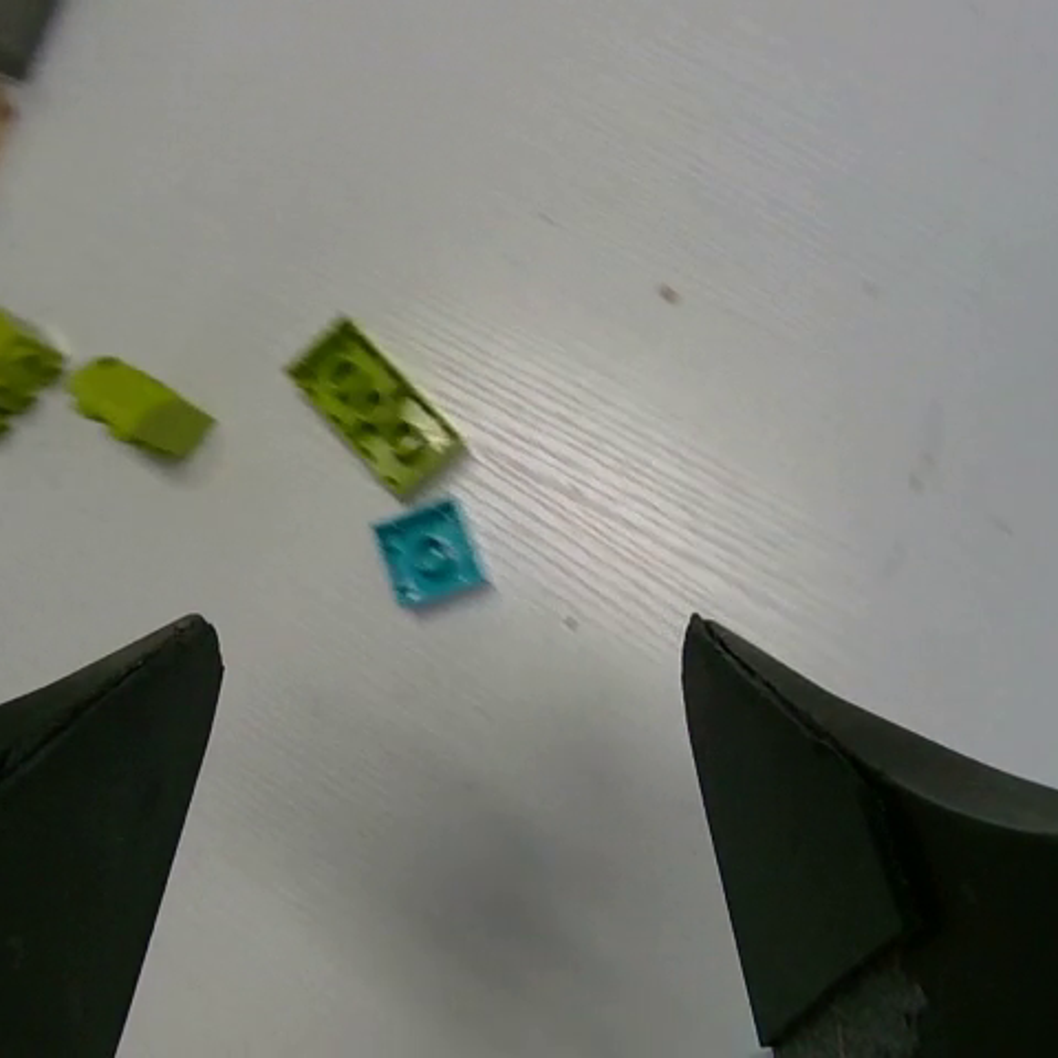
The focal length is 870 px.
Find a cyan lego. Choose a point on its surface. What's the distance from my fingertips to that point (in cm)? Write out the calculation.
Where the fingertips would meet: pixel (449, 638), depth ≈ 14.9 cm
Cyan lego: pixel (428, 552), depth ≈ 31.6 cm
Forward = object depth - fingertip depth = 31.6 - 14.9 = 16.7 cm
Right of the fingertips ≈ -1.4 cm
Down from the fingertips ≈ -1.3 cm
Distance = √(forward² + right² + down²) = √(16.7² + (-1.4)² + (-1.3)²) = 16.8 cm
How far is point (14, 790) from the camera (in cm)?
8.5
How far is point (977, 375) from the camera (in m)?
0.308
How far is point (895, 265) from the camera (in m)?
0.316
